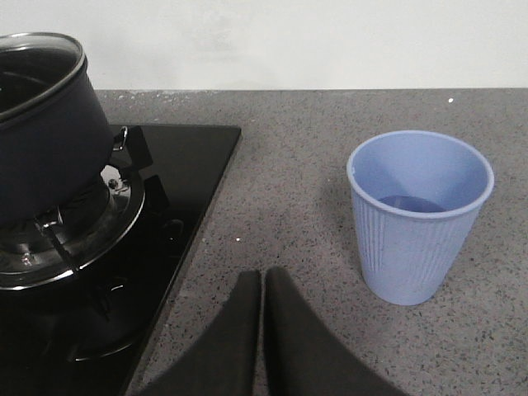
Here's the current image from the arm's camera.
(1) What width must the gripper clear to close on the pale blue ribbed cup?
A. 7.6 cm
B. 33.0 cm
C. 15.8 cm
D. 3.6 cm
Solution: A. 7.6 cm
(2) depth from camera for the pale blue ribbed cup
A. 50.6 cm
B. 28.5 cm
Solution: B. 28.5 cm
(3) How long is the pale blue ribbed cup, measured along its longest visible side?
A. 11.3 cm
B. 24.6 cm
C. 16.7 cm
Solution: A. 11.3 cm
